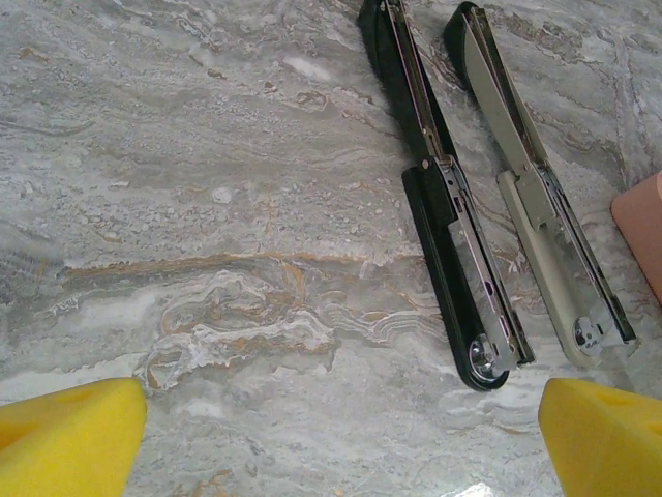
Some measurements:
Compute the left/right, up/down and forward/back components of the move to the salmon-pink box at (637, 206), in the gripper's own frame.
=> Right 23.7cm, then down 3.6cm, then forward 23.9cm.
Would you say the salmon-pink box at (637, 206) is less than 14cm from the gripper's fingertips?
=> No.
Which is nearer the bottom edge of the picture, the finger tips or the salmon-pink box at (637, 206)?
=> The finger tips.
